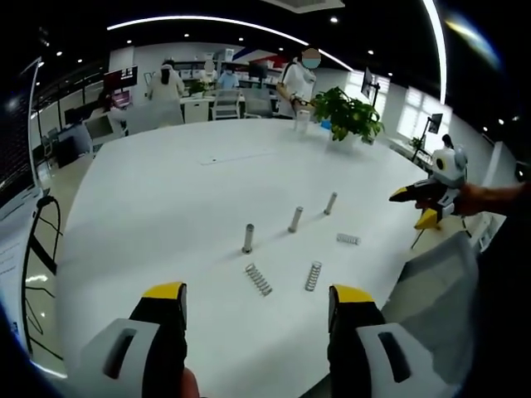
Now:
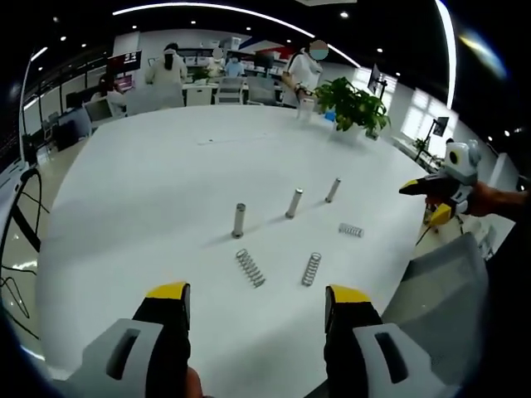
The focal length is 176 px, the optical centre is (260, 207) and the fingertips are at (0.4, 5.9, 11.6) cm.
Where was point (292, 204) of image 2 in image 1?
[294, 220]
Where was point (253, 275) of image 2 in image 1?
[261, 285]
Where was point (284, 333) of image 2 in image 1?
[290, 341]
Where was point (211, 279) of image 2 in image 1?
[222, 293]
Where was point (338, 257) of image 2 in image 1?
[337, 264]
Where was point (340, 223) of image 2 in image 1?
[338, 233]
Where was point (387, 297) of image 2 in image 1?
[383, 298]
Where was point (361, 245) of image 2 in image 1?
[358, 252]
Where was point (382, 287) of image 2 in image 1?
[379, 289]
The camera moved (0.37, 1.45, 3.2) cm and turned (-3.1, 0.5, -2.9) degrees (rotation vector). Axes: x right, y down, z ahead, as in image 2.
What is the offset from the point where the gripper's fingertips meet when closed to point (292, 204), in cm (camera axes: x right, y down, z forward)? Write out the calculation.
Match in image 1: (294, 220)
Lens distortion: small
Without the rotation = (294, 220) rotated by (3.1, -0.5, 2.9) degrees = (292, 212)
Parallax in y = 212 - 204 = 8 px, too small to triangulate
Depth by eye ~ 28.3 cm
Right of the camera = (x - centre x) * depth / focal length = (292 - 260) * 28.3 / 176 = 5.1 cm
Down from the camera = (y - centre y) * depth / focal length = (204 - 207) * 28.3 / 176 = -0.5 cm
From the fingertips = (right, down, depth) - fingertips = (5.1, -0.5, 28.3) - (0.4, 5.9, 11.6) = (4.7, -6.4, 16.7) cm
Between the fingers? no
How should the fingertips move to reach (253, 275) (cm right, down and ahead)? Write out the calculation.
Match in image 1: (261, 285)
Lens distortion: small
Without the rotation = (261, 285) rotated by (3.1, -0.5, 2.9) degrees = (256, 274)
Parallax in x = 256 - 253 = 3 px, too small to triangulate
Depth by eye ~ 21.1 cm
Right of the camera ~ -1.0 cm
Down from the camera ~ 8.7 cm
From the fingertips = (right, down, depth) - fingertips = (-1.0, 8.7, 21.1) - (0.4, 5.9, 11.6) = (-1.4, 2.8, 9.5) cm
Between the fingers? no
